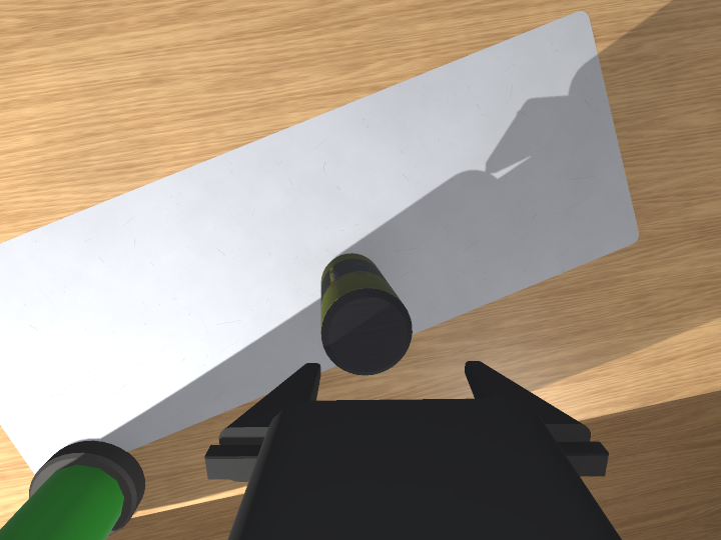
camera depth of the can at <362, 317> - 0.224 m
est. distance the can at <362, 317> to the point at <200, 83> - 0.233 m
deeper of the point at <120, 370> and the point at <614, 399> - The point at <614, 399>
